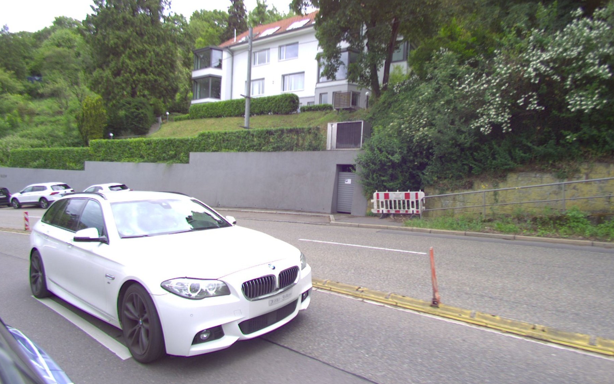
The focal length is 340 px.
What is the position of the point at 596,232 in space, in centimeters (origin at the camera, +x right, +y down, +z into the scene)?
(698, 94, 813)

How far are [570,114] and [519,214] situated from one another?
12.7 feet

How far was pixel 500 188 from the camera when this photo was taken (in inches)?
451

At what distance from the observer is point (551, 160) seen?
10.7 m

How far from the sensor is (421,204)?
1404 cm

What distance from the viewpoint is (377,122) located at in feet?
56.4

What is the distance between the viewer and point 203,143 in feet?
69.7

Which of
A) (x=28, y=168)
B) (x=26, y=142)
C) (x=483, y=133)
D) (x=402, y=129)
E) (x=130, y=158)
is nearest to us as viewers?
(x=483, y=133)

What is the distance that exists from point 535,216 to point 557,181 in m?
1.93

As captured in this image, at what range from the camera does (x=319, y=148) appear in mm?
17295

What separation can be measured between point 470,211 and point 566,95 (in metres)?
4.44

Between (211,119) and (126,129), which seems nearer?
(211,119)

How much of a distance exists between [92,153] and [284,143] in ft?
56.5

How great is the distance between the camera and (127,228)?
546cm

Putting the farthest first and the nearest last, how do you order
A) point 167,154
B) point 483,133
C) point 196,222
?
point 167,154 → point 483,133 → point 196,222

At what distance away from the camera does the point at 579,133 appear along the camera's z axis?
9768 mm

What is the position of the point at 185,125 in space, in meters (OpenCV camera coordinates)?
(-11.46, -6.11, 31.75)

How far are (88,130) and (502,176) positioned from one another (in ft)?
111

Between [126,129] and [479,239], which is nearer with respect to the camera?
[479,239]

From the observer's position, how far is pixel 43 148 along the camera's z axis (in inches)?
1348

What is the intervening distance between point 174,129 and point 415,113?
994 inches

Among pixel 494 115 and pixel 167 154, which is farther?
pixel 167 154

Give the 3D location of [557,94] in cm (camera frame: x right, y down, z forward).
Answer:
(755, -284, 1011)
